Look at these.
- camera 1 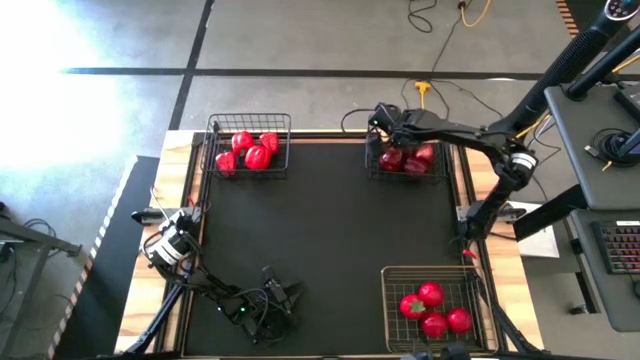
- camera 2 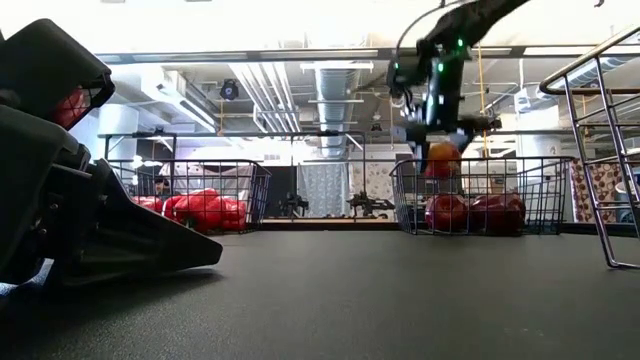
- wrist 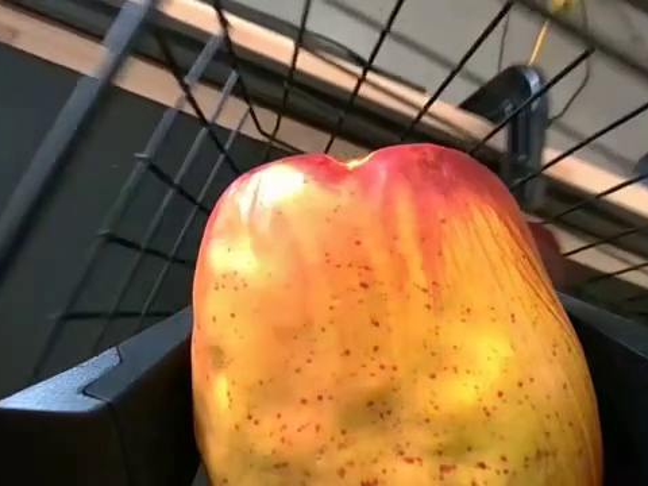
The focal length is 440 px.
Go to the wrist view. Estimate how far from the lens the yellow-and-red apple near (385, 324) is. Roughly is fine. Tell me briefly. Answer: I'd say 6 cm.
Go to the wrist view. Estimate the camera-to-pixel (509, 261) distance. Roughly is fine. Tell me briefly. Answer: Roughly 7 cm.
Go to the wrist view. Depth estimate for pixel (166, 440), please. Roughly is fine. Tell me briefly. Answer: Pixel (166, 440) sits about 7 cm away.
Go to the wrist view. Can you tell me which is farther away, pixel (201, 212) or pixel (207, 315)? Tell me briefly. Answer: My answer is pixel (201, 212).
